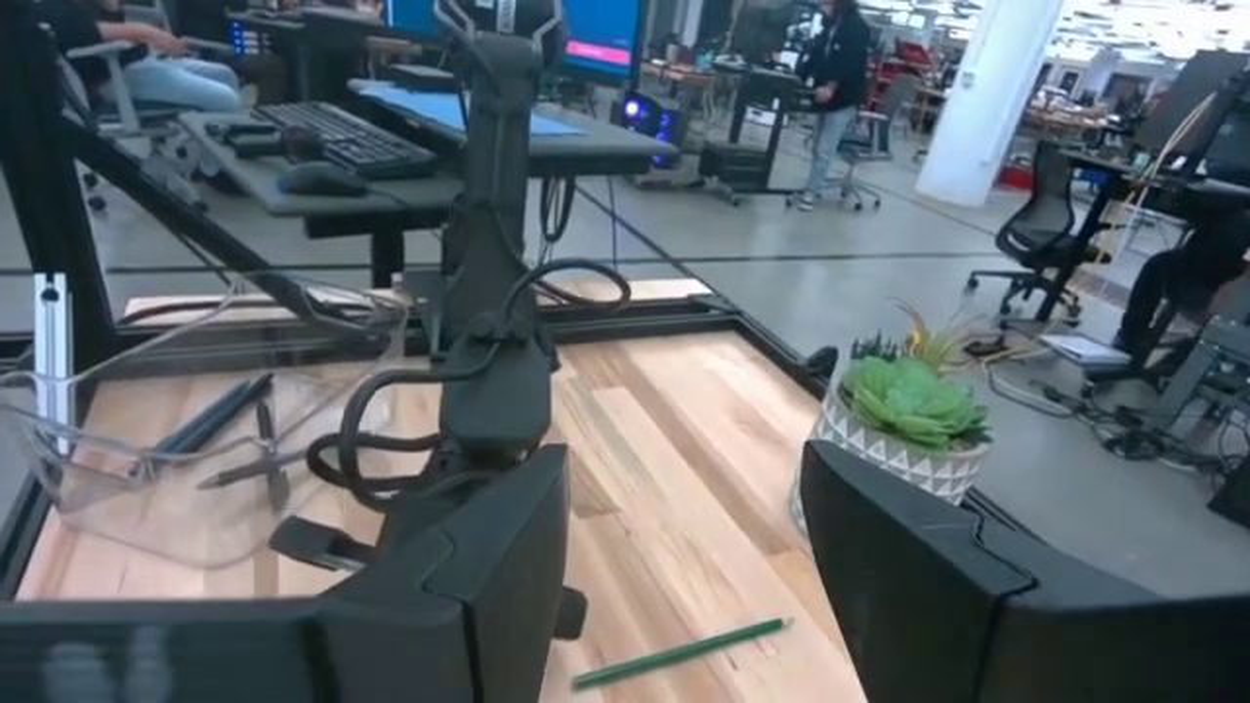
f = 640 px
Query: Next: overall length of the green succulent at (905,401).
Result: 0.118 m.
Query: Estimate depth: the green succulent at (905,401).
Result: 0.486 m.
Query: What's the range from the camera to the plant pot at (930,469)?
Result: 0.476 m.
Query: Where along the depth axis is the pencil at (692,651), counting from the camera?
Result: 0.435 m.
